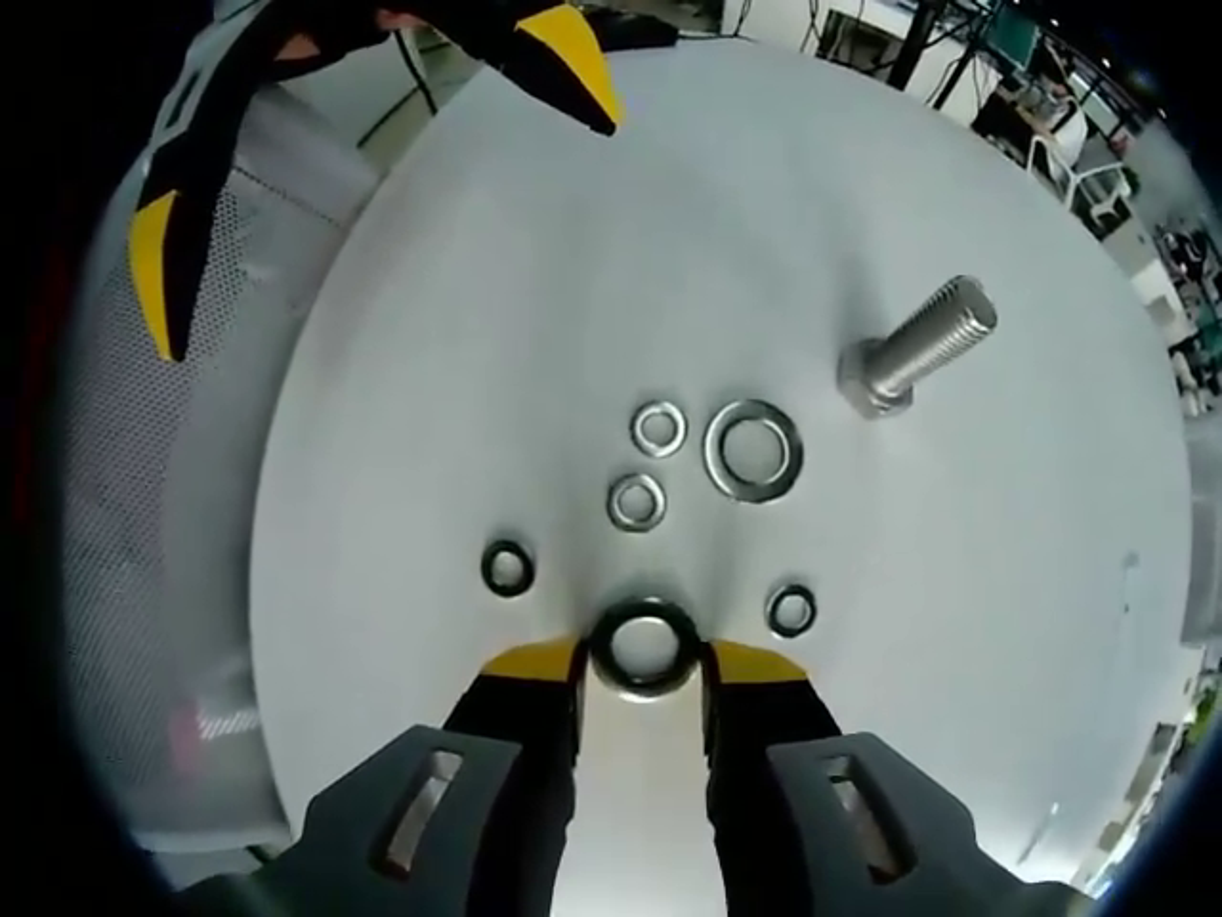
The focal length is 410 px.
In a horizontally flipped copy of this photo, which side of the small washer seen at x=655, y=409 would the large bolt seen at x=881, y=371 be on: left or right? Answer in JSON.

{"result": "left"}

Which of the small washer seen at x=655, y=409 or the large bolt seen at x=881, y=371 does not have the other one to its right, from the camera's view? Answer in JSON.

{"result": "the large bolt"}

